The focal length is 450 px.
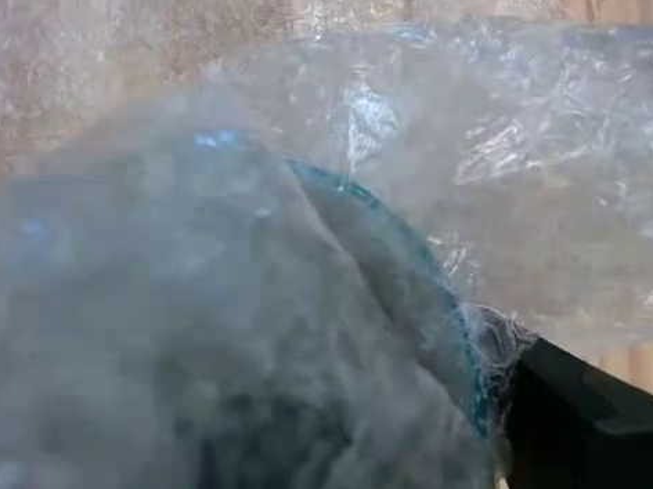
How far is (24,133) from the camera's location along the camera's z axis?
190 millimetres

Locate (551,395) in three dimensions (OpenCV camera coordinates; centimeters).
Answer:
(3.3, 2.2, 6.3)

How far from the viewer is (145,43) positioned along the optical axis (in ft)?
0.637

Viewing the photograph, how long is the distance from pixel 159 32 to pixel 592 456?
21.0 centimetres

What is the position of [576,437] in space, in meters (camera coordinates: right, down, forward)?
(0.034, 0.026, 0.057)

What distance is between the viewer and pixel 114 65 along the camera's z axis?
0.193 metres

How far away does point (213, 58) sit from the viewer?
7.59 inches

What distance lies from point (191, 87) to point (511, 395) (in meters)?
0.170

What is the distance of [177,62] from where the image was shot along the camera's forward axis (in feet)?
0.632

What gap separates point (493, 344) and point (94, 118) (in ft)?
0.584

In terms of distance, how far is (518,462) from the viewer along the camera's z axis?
0.076 m

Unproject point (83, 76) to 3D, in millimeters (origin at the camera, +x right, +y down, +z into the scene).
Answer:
(-98, -68, 193)

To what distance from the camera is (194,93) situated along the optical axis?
0.622 ft

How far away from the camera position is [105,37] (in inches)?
7.68

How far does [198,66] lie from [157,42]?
2.0cm

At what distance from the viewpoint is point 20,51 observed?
0.640 ft

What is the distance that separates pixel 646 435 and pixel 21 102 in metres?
0.228
